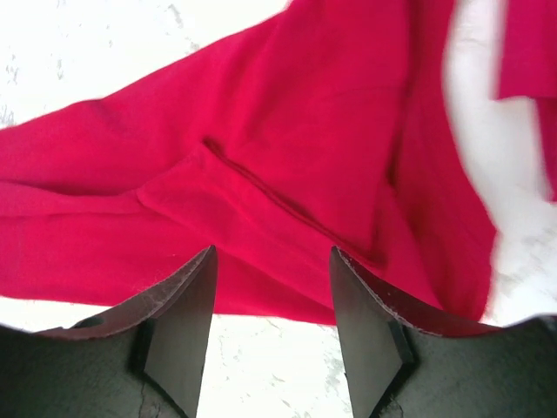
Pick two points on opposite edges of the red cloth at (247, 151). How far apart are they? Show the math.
True span: about 19.0 cm
Edges: (247, 30), (247, 313)
Span in pixels = 313 - 30 = 283 px
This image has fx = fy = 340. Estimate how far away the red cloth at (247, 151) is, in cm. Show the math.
Depth = focal length * true span / span in pixels = 340 * 19.0 / 283 = 22.8 cm
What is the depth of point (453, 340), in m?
0.046
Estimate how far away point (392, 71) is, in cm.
19.3
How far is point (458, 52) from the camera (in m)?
0.191
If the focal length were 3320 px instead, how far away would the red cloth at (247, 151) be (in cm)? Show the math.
Depth = focal length * true span / span in pixels = 3320 * 19.0 / 283 = 222.9 cm
